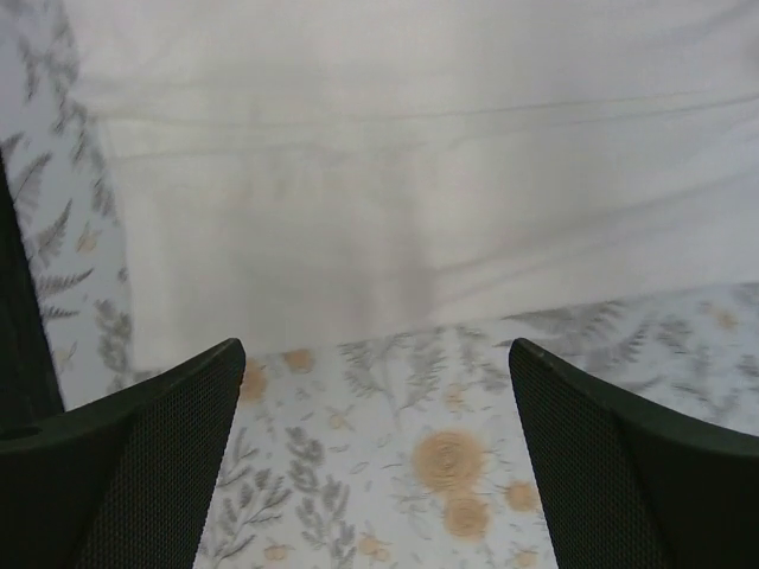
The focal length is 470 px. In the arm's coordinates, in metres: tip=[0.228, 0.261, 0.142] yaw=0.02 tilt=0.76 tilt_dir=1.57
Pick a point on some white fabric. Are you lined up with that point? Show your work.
White fabric: at (340, 171)
Going straight down, the gripper lands at: (375, 296)
Offset right in the image: about -0.020 m
Offset up in the image: about 0.076 m
Image right, in the arm's axes = (cos(yaw), sin(yaw)) = (cos(0.02), sin(0.02)) = (1.000, 0.020)
Image up, in the arm's axes = (-sin(yaw), cos(yaw)) = (-0.020, 1.000)
Move = offset right * image right + offset up * image up = -0.020 * (1.000, 0.020) + 0.076 * (-0.020, 1.000) = (-0.022, 0.076) m
New position = tip + move = (0.228, 0.261) + (-0.022, 0.076) = (0.206, 0.337) m
Length of the move = sqrt((-0.022)^2 + 0.076^2) = 0.079 m
Lined up (within 0.02 m)? 0.079 >= 0.02, so no
